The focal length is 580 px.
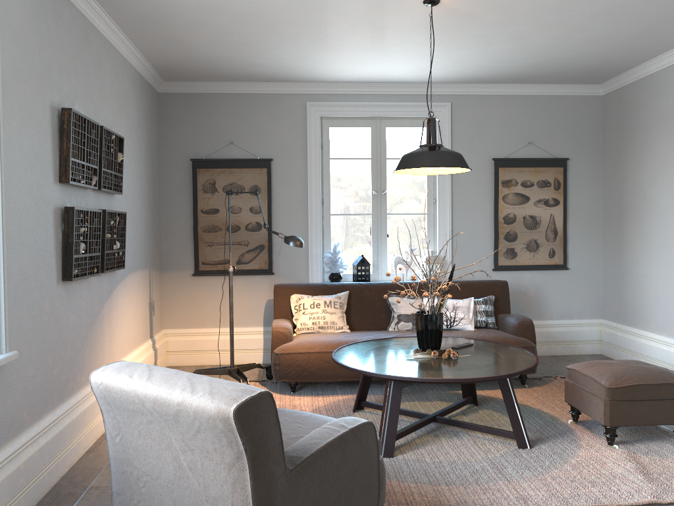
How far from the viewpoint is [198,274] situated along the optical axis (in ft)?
18.6

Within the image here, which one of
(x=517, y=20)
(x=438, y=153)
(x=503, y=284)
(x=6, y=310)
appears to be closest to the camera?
(x=6, y=310)

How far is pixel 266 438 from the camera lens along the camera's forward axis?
181 cm

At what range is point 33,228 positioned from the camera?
9.49ft

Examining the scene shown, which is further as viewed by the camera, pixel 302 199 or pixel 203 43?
pixel 302 199

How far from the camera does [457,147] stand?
5.87m

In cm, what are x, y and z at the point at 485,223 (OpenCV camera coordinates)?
(150, -26, 592)

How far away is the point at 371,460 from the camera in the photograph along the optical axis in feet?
7.48

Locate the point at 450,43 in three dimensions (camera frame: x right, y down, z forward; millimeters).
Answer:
(884, -1598, 4545)

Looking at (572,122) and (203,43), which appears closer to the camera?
(203,43)

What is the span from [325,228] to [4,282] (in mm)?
3585

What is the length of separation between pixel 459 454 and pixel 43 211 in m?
2.61

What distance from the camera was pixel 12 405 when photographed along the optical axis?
266cm

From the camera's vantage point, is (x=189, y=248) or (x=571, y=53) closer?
(x=571, y=53)

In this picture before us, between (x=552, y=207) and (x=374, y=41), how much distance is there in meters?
2.66

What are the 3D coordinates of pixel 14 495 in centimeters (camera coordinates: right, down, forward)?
(-143, 109, 258)

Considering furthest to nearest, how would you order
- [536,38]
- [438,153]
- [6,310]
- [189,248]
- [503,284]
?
[189,248] > [503,284] > [536,38] > [438,153] > [6,310]

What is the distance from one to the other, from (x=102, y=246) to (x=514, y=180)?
3.97m

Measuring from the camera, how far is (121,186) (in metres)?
4.21

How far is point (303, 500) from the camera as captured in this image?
1948 millimetres

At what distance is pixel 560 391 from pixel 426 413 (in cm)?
125

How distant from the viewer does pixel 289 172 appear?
18.9ft

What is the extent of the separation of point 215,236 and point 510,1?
132 inches
